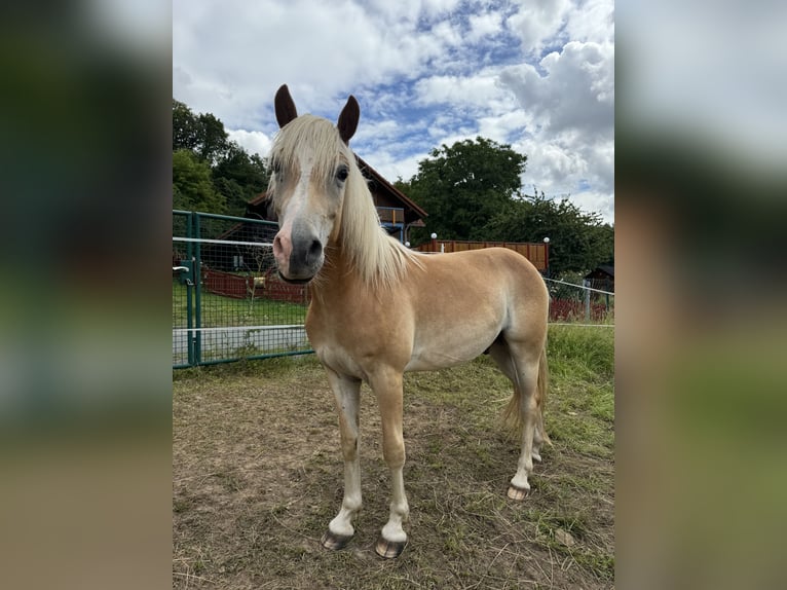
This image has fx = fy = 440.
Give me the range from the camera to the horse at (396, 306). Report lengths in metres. around 1.77 m
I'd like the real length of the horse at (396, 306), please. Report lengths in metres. around 1.90 m
